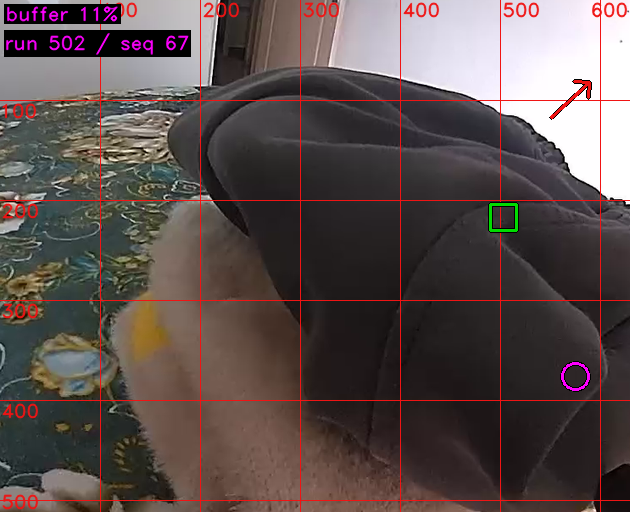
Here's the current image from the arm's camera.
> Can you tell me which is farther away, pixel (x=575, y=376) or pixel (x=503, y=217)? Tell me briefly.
Depth comparison of pixel (x=575, y=376) and pixel (x=503, y=217): the farther is pixel (x=503, y=217).
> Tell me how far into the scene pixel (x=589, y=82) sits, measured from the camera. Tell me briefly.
Pixel (x=589, y=82) is at a depth of 171.5 cm.
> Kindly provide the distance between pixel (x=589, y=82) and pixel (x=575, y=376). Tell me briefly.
The Euclidean distance from pixel (x=589, y=82) to pixel (x=575, y=376) measures 204.4 cm.
